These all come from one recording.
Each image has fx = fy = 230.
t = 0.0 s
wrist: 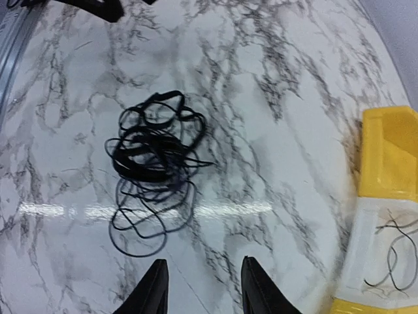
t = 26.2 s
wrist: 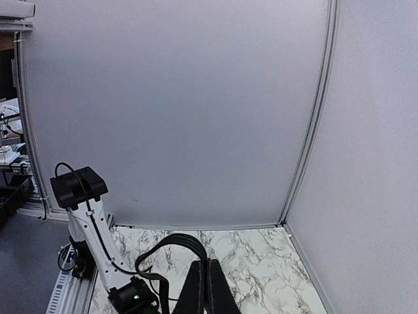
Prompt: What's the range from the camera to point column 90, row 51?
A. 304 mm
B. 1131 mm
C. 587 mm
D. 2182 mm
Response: C

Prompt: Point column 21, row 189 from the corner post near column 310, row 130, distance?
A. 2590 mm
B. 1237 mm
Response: B

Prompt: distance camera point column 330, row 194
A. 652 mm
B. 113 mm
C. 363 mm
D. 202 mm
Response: A

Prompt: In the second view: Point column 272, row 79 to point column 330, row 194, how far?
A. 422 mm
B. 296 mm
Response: A

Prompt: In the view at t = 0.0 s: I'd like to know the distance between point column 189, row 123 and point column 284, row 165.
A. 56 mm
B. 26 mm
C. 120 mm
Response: C

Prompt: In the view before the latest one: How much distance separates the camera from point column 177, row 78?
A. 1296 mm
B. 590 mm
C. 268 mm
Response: C

